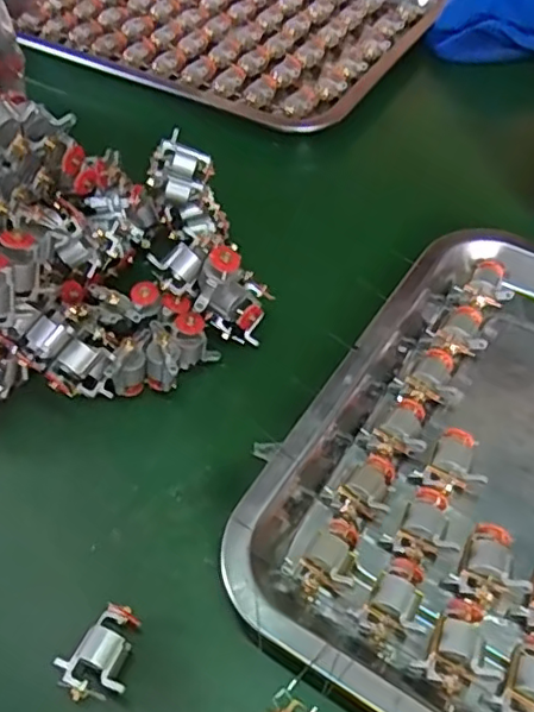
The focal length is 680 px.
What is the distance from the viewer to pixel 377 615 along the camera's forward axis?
0.27m

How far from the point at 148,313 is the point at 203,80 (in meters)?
0.25

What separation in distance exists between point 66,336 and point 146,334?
40 millimetres

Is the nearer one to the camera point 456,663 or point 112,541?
point 456,663

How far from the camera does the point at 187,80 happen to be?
52.2cm

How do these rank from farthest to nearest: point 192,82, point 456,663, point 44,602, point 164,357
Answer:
1. point 192,82
2. point 164,357
3. point 44,602
4. point 456,663

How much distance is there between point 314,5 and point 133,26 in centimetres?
15.9

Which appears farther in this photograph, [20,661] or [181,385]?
[181,385]

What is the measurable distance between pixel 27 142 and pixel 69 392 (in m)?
0.12

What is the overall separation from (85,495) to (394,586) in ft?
0.47

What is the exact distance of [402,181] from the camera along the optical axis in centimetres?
46.8

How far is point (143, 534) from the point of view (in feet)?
0.98

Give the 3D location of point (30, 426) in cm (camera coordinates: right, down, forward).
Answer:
(-11.9, 3.5, 34.1)

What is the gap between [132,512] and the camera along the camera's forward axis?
306 millimetres

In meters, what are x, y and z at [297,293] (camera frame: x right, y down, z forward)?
(0.017, -0.035, 0.379)

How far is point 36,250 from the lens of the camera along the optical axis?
11.50 inches

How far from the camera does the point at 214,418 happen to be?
1.118 feet

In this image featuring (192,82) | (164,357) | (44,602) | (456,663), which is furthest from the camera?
(192,82)

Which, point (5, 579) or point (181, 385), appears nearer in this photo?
point (5, 579)

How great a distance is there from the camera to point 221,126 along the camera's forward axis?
503 millimetres

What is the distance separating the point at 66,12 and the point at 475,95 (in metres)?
0.37

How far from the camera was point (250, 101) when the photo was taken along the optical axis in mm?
503

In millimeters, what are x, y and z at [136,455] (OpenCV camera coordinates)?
(-62, 48, 324)
